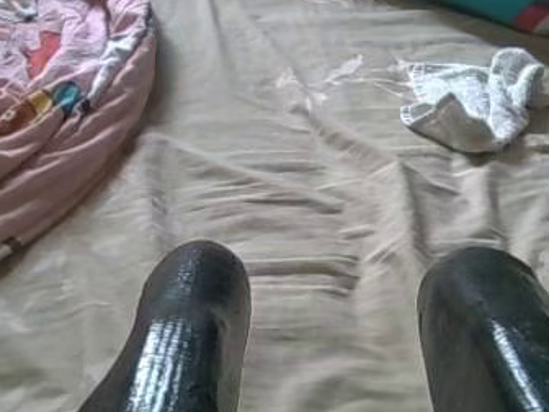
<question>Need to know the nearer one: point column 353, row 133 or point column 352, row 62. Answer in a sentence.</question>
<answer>Between point column 352, row 62 and point column 353, row 133, the nearer to the camera turns out to be point column 353, row 133.</answer>
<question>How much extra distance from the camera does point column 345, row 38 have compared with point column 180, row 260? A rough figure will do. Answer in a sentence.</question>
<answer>The front-to-back separation from point column 180, row 260 back to point column 345, row 38 is 29 inches.</answer>
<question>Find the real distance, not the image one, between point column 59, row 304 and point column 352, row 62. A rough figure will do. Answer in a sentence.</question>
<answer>Taking depth into account, point column 59, row 304 and point column 352, row 62 are 18 inches apart.</answer>
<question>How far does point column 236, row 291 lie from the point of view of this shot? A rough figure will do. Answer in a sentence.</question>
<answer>From the lens, point column 236, row 291 is about 4 inches away.</answer>
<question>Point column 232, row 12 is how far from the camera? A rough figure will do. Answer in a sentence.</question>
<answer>The estimated depth of point column 232, row 12 from the camera is 35 inches.</answer>
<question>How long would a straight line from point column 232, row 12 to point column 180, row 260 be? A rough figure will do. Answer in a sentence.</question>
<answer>From point column 232, row 12 to point column 180, row 260 it is 33 inches.</answer>
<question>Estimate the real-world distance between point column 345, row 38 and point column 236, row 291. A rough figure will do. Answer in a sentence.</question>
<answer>The direct distance between point column 345, row 38 and point column 236, row 291 works out to 31 inches.</answer>
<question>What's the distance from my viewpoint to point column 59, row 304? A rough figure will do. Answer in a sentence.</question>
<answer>The camera's distance to point column 59, row 304 comes out to 20 inches.</answer>
